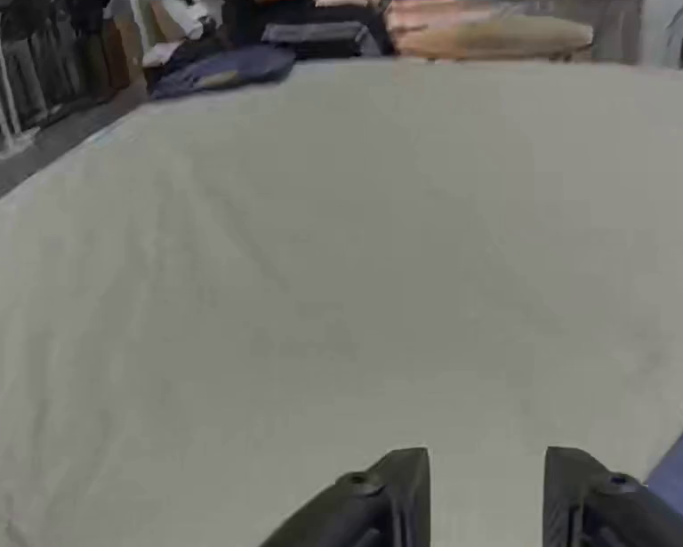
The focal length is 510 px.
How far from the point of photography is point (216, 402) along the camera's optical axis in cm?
33.6

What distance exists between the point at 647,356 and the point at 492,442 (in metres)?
0.120

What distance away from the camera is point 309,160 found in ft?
1.981

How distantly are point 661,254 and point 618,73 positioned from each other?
1.799 ft

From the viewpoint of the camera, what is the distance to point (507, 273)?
14.70 inches

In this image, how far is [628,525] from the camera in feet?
0.231

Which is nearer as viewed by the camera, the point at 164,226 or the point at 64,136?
the point at 164,226

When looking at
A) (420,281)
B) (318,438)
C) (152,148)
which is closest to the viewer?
(318,438)

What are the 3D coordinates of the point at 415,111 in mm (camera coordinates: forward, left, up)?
(693, -100, 231)

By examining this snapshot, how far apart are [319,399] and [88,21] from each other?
4964 millimetres

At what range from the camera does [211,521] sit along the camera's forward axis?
10.60 inches

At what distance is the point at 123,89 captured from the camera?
4.336 meters

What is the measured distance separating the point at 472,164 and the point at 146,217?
374mm

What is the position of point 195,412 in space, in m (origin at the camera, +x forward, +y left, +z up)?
(0.332, 0.101, -0.092)

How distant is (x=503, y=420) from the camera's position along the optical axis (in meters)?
0.276

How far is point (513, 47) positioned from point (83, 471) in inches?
63.82

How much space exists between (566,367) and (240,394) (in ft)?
0.701

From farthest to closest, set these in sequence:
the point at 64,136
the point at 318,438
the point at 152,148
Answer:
the point at 64,136
the point at 152,148
the point at 318,438

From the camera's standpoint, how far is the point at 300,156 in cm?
61.8

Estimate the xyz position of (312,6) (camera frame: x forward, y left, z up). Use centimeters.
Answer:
(153.5, 13.4, 86.8)

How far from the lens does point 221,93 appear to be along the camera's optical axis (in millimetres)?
934

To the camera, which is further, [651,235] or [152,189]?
[152,189]

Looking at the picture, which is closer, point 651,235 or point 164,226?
point 651,235
